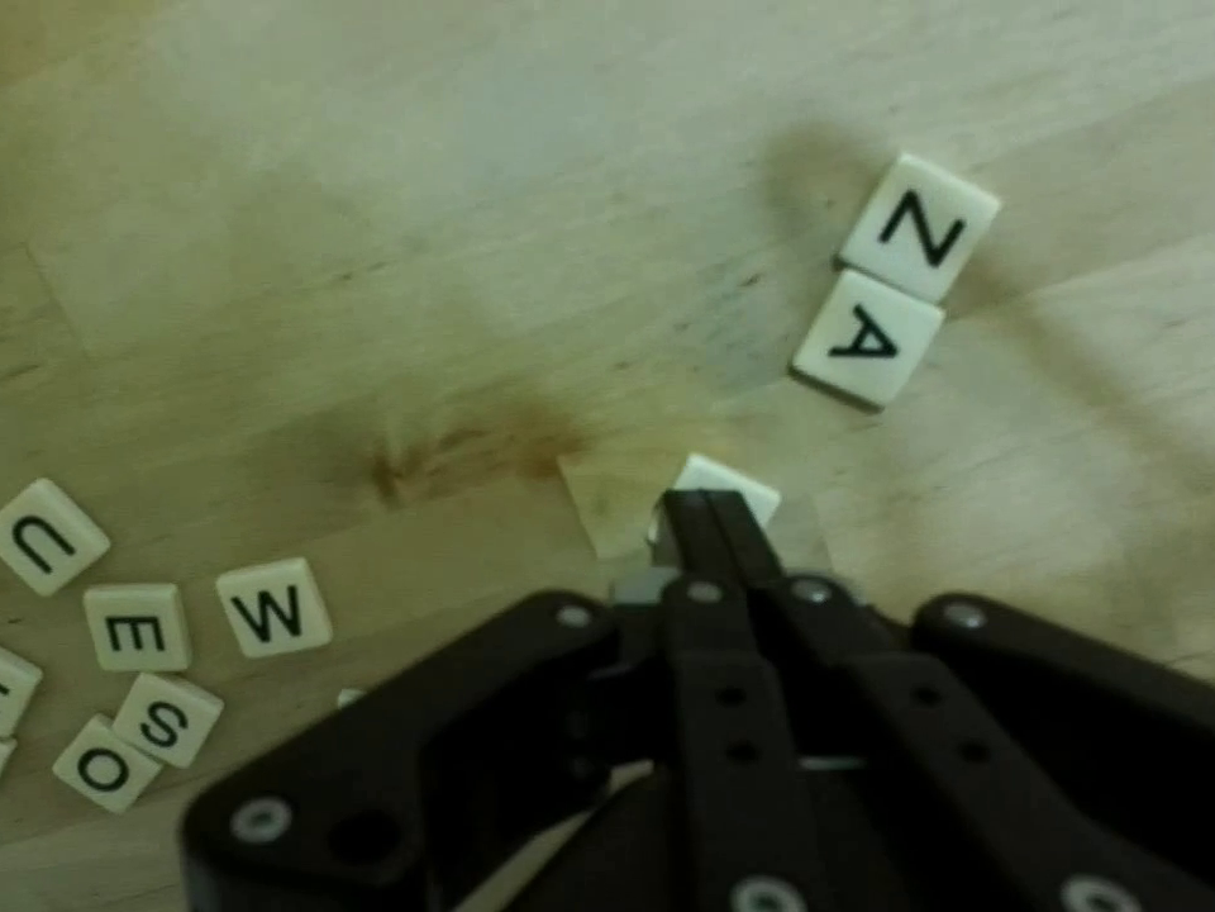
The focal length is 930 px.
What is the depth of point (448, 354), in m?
0.167
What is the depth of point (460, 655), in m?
0.112
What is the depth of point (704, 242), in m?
0.156
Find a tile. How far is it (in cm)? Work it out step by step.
Location: (43, 533)
Opposite edges: (10, 503), (78, 571)
Size in pixels = sqrt((78 - 10)**2 + (571 - 503)**2) = 96 px
Real size ~ 1.8 cm
Distance = focal length * real size / size in pixels = 930 * 1.8 / 96 = 17.4 cm
